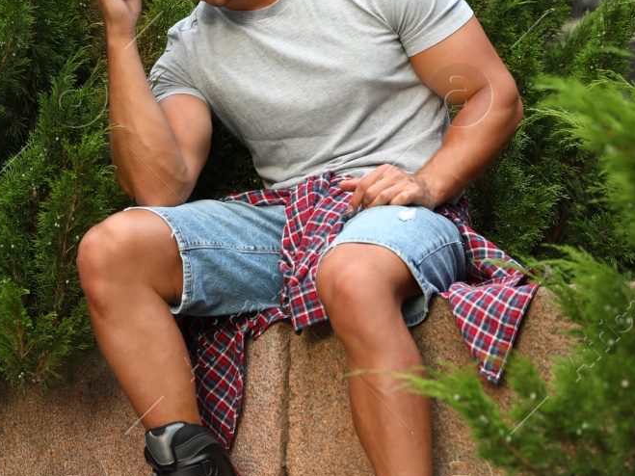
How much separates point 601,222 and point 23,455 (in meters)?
1.73

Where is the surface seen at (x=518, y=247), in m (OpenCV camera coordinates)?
(0.55, 0.03, 3.89)

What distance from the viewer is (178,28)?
365 centimetres

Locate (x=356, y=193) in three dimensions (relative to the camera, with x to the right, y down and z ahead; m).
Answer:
(0.09, -0.10, 3.20)

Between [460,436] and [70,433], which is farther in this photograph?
[70,433]

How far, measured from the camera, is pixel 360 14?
3428mm

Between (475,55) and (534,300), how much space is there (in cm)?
69

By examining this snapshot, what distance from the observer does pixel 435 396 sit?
2161 millimetres

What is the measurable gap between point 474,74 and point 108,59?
908 millimetres

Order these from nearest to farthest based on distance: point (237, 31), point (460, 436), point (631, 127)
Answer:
point (631, 127) → point (460, 436) → point (237, 31)

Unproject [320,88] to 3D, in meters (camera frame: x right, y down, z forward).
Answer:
(0.01, -0.36, 3.41)

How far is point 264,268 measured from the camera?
11.0 feet

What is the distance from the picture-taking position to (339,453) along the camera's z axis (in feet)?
10.3

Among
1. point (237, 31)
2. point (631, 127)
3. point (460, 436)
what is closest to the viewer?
point (631, 127)

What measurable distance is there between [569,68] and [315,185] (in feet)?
3.47

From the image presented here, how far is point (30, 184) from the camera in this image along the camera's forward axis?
3.40 meters

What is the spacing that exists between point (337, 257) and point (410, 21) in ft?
2.39

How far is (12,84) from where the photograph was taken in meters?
3.71

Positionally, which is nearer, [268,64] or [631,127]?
[631,127]

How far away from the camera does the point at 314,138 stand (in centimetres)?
346

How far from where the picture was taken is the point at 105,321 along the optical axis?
3113mm

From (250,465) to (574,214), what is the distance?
1385mm

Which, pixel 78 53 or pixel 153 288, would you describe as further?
pixel 78 53
